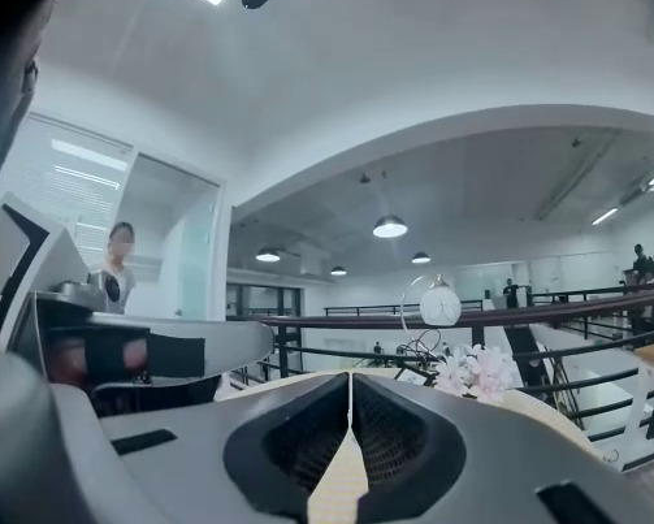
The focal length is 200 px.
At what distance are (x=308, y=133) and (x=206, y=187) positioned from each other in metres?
1.198

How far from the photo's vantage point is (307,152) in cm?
156.9

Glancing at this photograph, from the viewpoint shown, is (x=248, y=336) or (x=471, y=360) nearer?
(x=248, y=336)

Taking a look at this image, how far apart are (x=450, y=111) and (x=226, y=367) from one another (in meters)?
1.522

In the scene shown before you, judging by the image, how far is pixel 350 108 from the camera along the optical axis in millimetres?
1422

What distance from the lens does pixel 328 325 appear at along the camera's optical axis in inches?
47.59

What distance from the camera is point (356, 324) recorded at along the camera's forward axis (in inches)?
42.74

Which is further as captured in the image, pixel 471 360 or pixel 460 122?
pixel 460 122

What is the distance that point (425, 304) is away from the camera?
1.789 ft

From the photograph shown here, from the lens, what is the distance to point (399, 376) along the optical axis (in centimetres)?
57.5

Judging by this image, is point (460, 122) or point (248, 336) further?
point (460, 122)

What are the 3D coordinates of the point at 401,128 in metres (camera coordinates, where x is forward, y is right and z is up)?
(1.096, 0.453, 0.881)

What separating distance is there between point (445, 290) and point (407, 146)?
114.9 centimetres

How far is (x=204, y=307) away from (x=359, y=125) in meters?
2.017

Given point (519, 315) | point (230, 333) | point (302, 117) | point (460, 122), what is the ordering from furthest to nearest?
point (302, 117) > point (460, 122) > point (519, 315) > point (230, 333)

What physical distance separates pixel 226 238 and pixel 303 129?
128.9 centimetres

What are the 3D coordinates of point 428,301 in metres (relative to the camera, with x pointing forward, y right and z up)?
(0.541, 0.310, -0.117)

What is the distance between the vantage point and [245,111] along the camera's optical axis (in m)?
2.059

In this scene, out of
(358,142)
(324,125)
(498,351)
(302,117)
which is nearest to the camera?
(498,351)

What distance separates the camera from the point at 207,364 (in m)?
0.075

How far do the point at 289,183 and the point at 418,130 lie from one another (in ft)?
3.645

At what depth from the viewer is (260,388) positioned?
643mm

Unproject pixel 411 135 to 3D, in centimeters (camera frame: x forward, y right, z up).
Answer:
(111.6, 53.2, 84.9)
